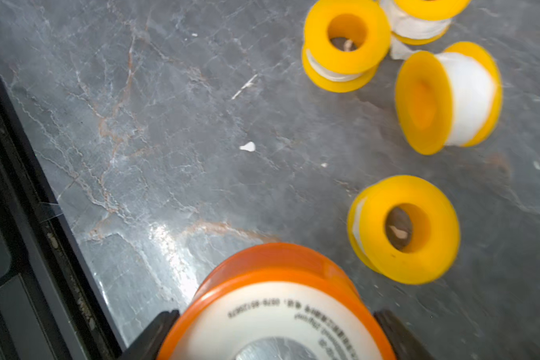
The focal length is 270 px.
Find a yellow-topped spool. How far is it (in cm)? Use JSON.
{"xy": [344, 16], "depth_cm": 18.4}
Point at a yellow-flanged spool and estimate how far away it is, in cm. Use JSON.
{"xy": [415, 265], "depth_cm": 15.1}
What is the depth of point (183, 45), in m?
0.211
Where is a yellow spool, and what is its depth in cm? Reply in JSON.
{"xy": [423, 85], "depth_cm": 15.8}
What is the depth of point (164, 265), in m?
0.182
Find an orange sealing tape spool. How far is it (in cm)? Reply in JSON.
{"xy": [278, 291], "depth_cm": 6.8}
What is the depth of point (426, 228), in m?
0.157
